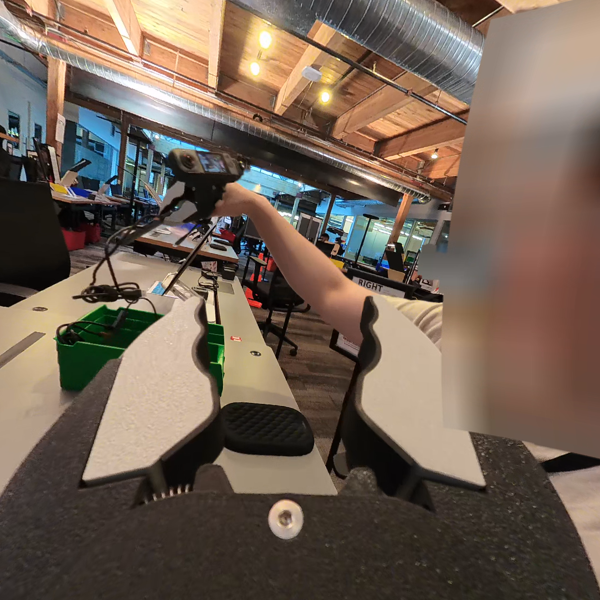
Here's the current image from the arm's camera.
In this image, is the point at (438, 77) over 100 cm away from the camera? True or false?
true
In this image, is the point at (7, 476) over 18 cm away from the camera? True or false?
true
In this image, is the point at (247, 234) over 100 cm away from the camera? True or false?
true
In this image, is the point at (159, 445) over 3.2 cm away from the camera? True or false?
true
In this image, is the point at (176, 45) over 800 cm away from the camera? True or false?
false
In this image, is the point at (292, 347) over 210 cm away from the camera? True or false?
true
